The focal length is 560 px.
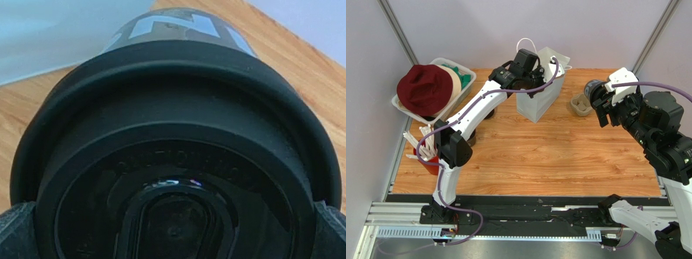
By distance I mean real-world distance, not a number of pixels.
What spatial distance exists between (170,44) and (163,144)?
0.028 metres

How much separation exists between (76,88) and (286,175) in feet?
0.181

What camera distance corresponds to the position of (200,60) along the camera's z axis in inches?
5.45

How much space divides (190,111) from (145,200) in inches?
0.97

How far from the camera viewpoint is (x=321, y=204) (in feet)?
0.452

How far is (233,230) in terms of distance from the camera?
0.140 m

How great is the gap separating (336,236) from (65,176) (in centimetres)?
6.3

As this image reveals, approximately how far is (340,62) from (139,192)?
72.5 cm

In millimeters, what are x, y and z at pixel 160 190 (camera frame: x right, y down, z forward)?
(-3, 15, 136)

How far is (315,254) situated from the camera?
130 millimetres

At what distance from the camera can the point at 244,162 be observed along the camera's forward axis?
0.135 m

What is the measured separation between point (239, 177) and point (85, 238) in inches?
1.68

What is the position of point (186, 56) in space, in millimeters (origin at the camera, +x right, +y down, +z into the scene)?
(3, -18, 139)

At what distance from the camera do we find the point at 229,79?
0.139 metres

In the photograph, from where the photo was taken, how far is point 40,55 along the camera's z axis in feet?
1.840

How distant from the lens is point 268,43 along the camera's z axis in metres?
0.777

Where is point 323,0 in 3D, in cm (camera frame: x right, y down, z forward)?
(19.6, -16.8, 73.8)

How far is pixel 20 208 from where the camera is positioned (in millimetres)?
135
